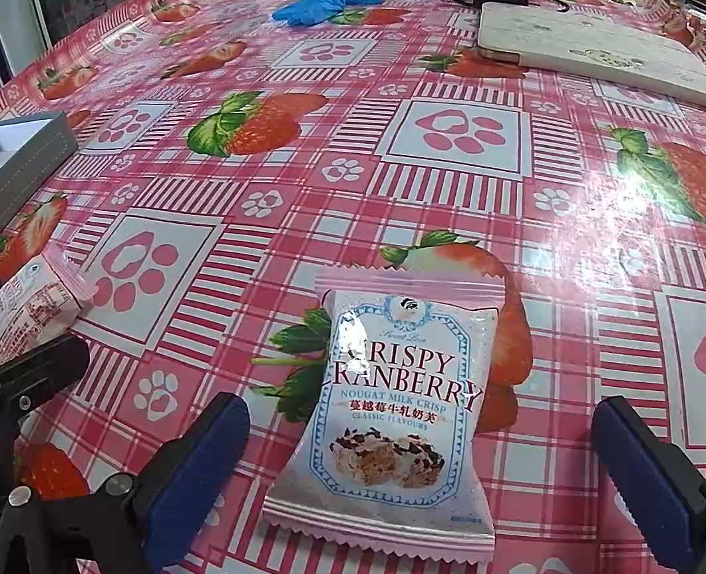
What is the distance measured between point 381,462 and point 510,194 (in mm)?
129

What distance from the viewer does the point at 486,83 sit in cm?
24.0

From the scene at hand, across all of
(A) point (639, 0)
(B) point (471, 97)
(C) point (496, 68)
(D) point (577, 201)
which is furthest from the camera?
(A) point (639, 0)

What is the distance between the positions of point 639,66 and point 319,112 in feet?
0.872

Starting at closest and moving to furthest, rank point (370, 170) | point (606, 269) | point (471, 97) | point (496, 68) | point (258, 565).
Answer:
point (258, 565), point (606, 269), point (370, 170), point (471, 97), point (496, 68)

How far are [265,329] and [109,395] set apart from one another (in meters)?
0.067

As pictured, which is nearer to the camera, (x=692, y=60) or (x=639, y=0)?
(x=692, y=60)

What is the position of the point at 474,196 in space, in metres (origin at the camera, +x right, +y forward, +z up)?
(0.052, 0.169, 0.040)

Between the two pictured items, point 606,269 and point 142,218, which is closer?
point 606,269

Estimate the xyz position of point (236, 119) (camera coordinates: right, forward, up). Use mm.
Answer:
(-78, 242, 106)

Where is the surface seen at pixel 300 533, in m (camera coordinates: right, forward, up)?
(-0.016, 0.096, -0.065)

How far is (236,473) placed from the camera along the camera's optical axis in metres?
0.109

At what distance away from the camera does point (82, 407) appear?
0.127 m

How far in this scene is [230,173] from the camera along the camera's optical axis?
0.202 meters

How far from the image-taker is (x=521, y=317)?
0.129m

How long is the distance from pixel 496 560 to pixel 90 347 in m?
0.163

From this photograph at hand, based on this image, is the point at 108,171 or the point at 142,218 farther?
the point at 108,171

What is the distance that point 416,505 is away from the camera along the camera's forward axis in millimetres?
88

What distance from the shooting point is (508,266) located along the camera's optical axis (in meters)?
0.144

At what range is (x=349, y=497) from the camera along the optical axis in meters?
0.091

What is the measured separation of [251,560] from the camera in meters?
0.091

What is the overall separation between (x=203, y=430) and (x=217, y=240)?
0.098 meters
